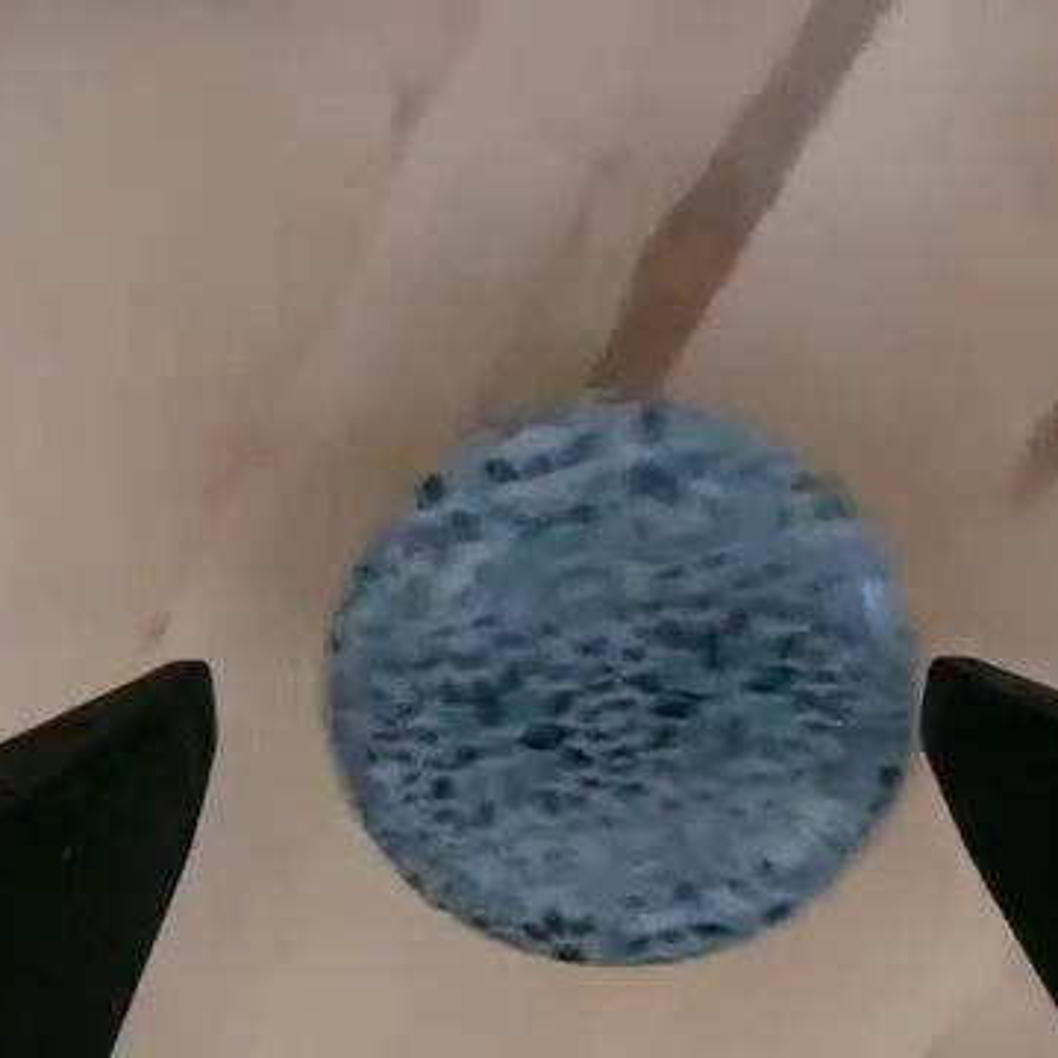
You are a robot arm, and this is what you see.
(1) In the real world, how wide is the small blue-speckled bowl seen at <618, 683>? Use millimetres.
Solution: I'd estimate 59 mm.
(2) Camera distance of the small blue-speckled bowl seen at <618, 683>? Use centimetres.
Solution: The depth is 9.4 cm.
